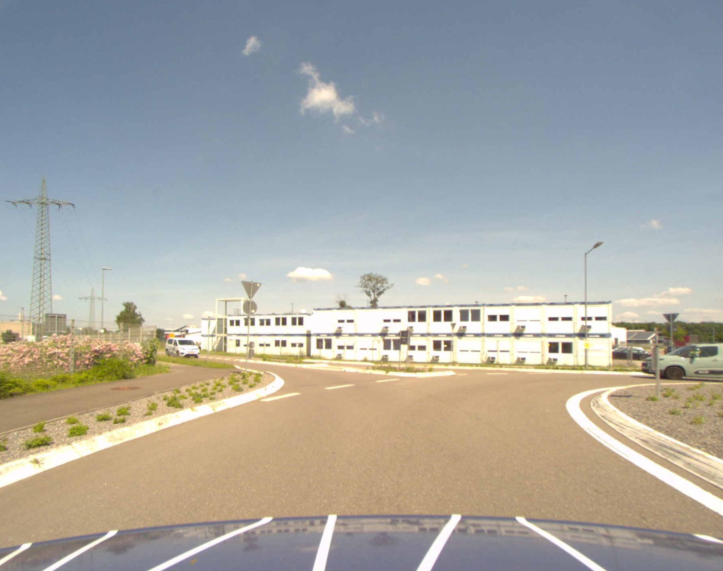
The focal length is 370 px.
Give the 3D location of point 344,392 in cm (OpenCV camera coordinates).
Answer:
(-55, 335, 1107)

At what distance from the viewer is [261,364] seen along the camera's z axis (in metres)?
24.4

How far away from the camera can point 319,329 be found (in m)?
39.1

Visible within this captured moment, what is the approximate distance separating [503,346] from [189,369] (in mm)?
26786

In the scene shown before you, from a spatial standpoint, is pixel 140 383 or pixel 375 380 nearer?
pixel 140 383

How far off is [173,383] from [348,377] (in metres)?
7.33

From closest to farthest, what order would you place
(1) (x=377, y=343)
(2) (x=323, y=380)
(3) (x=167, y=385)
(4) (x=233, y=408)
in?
(4) (x=233, y=408) < (3) (x=167, y=385) < (2) (x=323, y=380) < (1) (x=377, y=343)

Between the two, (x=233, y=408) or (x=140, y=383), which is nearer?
(x=233, y=408)

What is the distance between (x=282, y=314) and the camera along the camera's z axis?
1896 inches

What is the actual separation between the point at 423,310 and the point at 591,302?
45.2 ft

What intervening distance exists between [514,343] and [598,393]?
23.0 m

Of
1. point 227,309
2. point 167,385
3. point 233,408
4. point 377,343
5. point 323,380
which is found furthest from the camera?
point 227,309

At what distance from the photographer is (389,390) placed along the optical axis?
11795mm

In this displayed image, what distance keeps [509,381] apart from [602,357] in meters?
21.1

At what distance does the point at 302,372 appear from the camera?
18799mm

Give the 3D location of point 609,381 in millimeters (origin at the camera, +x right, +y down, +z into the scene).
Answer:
(10821, 4282, 16614)

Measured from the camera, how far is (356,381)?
562 inches

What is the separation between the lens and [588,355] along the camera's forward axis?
31.8m

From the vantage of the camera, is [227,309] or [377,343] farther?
[227,309]

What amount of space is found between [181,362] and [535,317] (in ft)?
95.8

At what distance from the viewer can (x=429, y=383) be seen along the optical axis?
14.1m

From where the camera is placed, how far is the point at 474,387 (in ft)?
42.1

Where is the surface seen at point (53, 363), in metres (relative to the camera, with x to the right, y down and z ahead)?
(-10.11, 2.51, 10.97)
